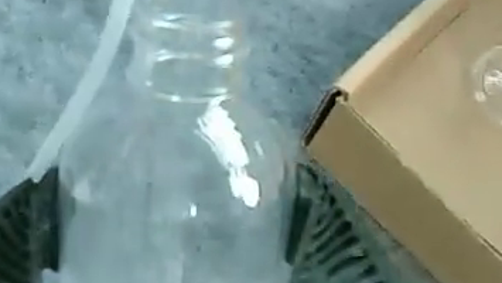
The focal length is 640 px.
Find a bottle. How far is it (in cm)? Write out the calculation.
Pixel: (178, 177)
Endpoints: (61, 195), (293, 198)
Size in pixels = sqrt((293 - 61)^2 + (198 - 195)^2) = 232 px
True size ≈ 4.4 cm
Depth = focal length * true size / size in pixels = 640 * 4.4 / 232 = 12.1 cm
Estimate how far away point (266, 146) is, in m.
0.121
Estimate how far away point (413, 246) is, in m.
0.201
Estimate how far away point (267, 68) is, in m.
0.238
